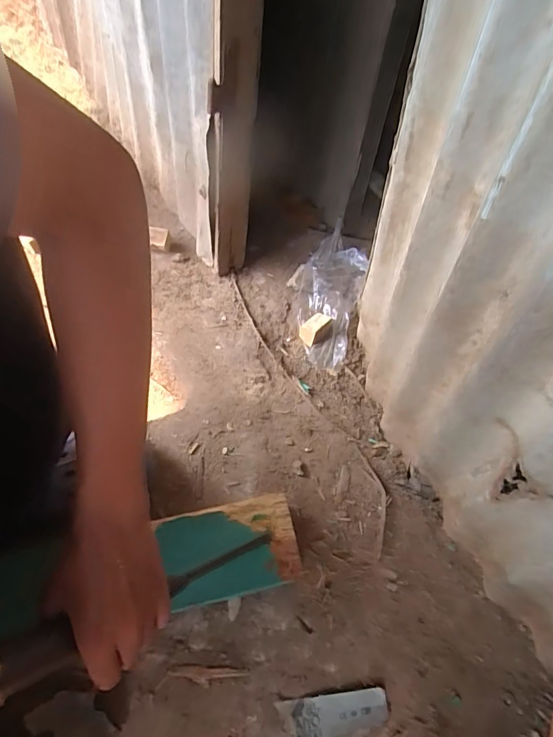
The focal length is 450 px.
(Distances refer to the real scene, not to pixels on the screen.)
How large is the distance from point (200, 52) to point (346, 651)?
0.652 meters

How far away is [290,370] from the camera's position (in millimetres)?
664

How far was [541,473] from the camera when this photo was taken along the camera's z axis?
35.4 cm

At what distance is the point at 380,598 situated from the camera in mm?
496

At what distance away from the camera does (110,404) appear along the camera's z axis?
32.1cm

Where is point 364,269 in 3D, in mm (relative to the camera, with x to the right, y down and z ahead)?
(145, -161, 729)

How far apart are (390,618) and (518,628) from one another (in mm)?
143

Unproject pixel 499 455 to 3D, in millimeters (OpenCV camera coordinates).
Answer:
(214, 84, 418)

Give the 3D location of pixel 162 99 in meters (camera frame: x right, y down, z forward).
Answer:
(-0.155, -0.367, 0.629)

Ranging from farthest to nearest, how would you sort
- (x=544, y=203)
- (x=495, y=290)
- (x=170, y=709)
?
(x=170, y=709) > (x=495, y=290) > (x=544, y=203)

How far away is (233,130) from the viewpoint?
545 millimetres

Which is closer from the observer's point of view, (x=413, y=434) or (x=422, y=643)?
(x=422, y=643)

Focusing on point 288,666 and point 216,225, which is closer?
point 288,666

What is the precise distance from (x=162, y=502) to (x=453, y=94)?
0.514m

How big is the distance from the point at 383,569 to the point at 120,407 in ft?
1.200

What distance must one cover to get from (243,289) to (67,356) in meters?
0.447

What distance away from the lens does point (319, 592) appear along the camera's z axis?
0.499 meters

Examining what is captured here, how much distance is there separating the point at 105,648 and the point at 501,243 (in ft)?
1.324

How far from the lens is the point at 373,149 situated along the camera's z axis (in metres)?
0.795

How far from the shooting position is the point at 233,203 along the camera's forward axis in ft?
2.139

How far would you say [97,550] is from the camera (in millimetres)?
314

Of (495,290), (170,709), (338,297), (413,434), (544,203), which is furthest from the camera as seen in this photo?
(338,297)

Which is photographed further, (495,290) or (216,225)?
(216,225)
